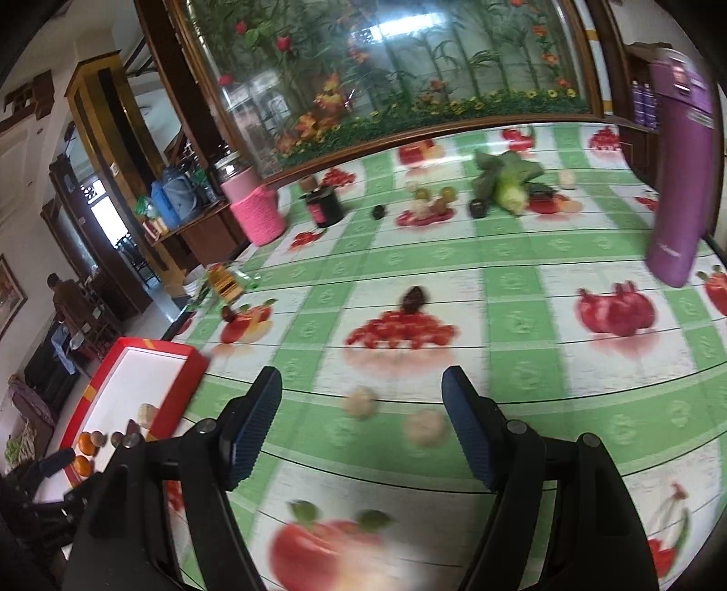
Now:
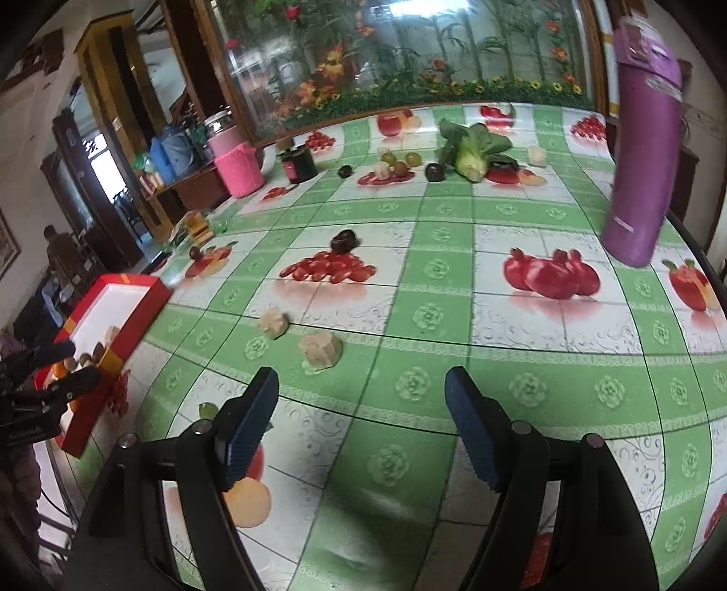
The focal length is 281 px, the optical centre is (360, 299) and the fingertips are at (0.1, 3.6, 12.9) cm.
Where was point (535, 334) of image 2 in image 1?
[618, 376]
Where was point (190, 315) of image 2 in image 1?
[241, 391]
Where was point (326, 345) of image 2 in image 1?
[433, 424]
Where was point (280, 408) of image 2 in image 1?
[393, 495]
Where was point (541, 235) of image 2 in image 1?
[597, 269]
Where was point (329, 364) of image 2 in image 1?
[439, 443]
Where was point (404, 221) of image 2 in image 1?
[467, 268]
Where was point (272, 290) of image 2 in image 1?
[341, 360]
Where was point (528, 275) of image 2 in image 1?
[599, 316]
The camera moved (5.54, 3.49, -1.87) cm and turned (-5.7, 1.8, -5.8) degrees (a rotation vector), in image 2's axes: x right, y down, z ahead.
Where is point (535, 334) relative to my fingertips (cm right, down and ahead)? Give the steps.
Match in image 1: (618, 376)
Lens distortion: too large to triangulate
Estimated depth: about 15.4 cm
Right of the camera: about 11.3 cm
Down from the camera: about 2.3 cm
Offset = (right, down, depth) - fingertips = (11.3, 2.3, 15.4) - (0.1, 3.6, 12.9) = (11.2, -1.3, 2.5) cm
Would the fingertips close on that exact spot? no
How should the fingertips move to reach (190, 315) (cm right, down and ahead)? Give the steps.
Match in image 1: (241, 391)
Lens distortion: too large to triangulate
Estimated depth: about 26.4 cm
Right of the camera: about -18.5 cm
Down from the camera: about 1.7 cm
Offset = (right, down, depth) - fingertips = (-18.5, 1.7, 26.4) - (0.1, 3.6, 12.9) = (-18.6, -1.9, 13.5) cm
Would the fingertips close on that exact spot? no
